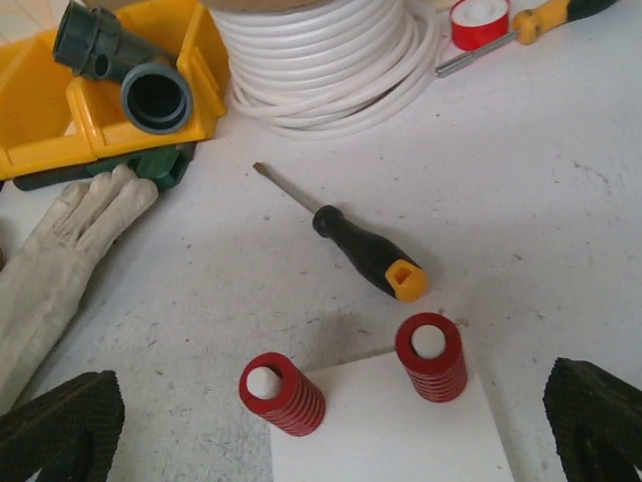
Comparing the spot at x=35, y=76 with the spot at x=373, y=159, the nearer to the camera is the spot at x=373, y=159.
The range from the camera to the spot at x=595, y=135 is 0.31 m.
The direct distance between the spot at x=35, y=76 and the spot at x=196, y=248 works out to 0.32 m.
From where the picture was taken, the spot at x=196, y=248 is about 0.36 m away.
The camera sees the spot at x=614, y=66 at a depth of 0.33 m.
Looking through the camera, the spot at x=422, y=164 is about 0.34 m away.
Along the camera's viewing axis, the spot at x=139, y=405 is 0.30 m out.
